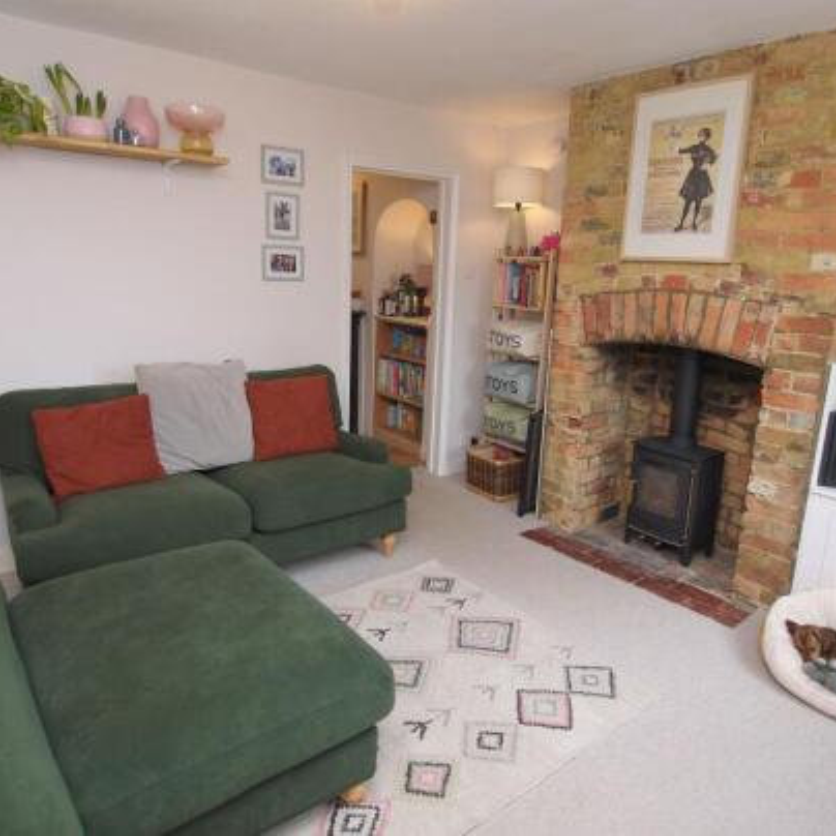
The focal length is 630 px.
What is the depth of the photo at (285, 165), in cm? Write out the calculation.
Edge pixels: (260, 165), (304, 165)
Real span ≈ 21.8 cm
Span in the image = 304 - 260 = 44 px
Depth = focal length × real span / span in the image = 630 × 21.8 / 44 = 312.1 cm
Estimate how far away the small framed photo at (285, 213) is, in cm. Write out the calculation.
Edge pixels: (282, 191), (282, 240)
Real span ≈ 24.8 cm
Span in the image = 240 - 191 = 49 px
Depth = focal length × real span / span in the image = 630 × 24.8 / 49 = 318.9 cm
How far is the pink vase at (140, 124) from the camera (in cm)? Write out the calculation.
Edge pixels: (129, 95), (154, 148)
Real span ≈ 24.4 cm
Span in the image = √((154 - 129)² + (148 - 95)²) = 59 px
Depth = focal length × real span / span in the image = 630 × 24.4 / 59 = 260.5 cm
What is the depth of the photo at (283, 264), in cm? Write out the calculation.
Edge pixels: (262, 262), (304, 262)
Real span ≈ 21.8 cm
Span in the image = 304 - 262 = 42 px
Depth = focal length × real span / span in the image = 630 × 21.8 / 42 = 327.0 cm
